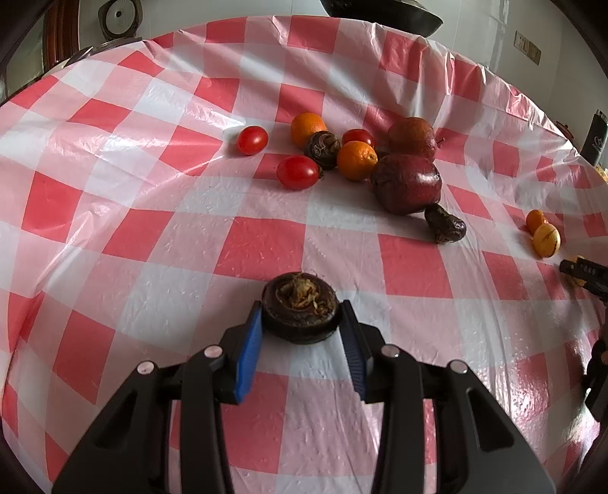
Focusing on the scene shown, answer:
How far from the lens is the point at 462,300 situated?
0.143 meters

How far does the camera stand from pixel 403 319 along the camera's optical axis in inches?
5.23

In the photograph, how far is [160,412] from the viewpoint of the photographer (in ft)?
0.163

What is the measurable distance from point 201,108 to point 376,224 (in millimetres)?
232

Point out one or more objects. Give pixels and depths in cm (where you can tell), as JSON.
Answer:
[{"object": "red-and-white checked plastic cloth", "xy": [151, 212], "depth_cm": 17.8}, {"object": "dark brown water chestnut", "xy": [300, 312]}]

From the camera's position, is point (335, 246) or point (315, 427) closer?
point (315, 427)

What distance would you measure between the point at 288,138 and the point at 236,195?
118 mm

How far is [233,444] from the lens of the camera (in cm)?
8.1

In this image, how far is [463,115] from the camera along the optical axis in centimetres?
23.1

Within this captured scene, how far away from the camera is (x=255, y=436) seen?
0.085m

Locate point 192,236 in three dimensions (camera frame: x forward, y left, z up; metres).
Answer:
(0.163, 0.084, 0.010)

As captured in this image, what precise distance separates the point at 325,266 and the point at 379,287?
0.038 m

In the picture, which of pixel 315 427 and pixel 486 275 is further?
pixel 486 275

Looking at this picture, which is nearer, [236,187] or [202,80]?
[236,187]

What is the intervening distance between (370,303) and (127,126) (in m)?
0.252

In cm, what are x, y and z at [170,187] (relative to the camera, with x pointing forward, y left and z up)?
(20.1, 13.2, 6.3)

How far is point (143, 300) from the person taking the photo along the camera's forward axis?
0.125 metres

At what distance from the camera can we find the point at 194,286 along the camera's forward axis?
0.449 feet
